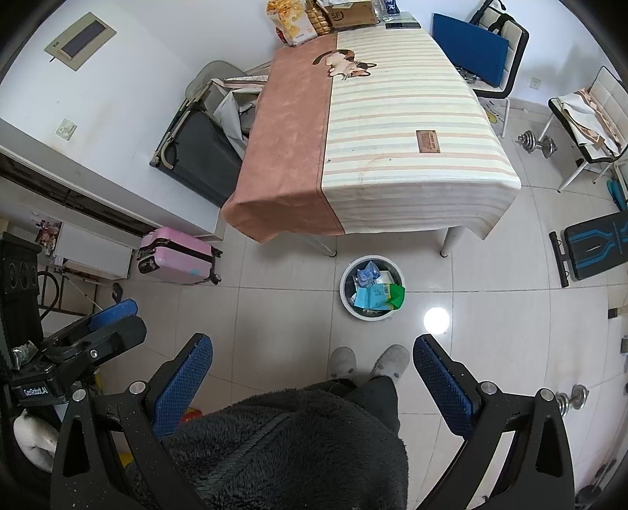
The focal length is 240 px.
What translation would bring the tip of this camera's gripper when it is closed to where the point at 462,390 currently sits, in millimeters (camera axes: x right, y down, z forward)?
(49, 5, -68)

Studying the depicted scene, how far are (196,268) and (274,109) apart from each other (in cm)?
92.7

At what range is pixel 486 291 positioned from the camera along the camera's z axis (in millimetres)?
859

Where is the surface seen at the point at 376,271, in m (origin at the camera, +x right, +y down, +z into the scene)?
(0.229, 0.019, 0.837)

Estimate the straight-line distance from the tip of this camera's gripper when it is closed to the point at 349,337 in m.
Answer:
0.97

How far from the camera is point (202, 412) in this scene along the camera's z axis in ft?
3.99

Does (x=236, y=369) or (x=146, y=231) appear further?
(x=146, y=231)

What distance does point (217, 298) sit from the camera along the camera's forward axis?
1357 millimetres

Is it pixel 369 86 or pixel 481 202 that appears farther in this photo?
pixel 369 86

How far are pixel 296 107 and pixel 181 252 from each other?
35.69 inches

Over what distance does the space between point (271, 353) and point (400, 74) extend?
4.158 ft

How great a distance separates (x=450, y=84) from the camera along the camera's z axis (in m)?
0.43

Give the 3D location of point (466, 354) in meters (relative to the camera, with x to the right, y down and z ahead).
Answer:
(0.659, 0.376, 0.835)

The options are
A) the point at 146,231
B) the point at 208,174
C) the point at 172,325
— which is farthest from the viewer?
the point at 146,231

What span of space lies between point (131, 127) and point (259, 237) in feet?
2.89

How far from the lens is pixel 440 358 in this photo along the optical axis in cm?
8.0

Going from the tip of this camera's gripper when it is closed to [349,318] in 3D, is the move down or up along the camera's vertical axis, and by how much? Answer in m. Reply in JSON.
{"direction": "down", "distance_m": 0.198}

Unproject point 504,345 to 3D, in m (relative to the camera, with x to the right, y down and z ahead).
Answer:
(0.846, 0.348, 0.769)

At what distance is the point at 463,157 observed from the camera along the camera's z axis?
38.8 centimetres

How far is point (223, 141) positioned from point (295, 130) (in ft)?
2.74

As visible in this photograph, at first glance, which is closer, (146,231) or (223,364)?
(223,364)

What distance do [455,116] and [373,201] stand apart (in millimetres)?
304

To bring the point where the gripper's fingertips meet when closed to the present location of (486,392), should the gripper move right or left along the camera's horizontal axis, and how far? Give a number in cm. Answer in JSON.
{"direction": "right", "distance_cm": 5.7}

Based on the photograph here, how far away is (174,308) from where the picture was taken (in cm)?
148.2

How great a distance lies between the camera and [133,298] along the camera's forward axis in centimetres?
174.2

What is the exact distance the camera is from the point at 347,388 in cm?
78.7

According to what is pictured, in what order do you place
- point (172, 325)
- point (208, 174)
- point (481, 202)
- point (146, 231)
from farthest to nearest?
point (146, 231) > point (172, 325) > point (208, 174) > point (481, 202)
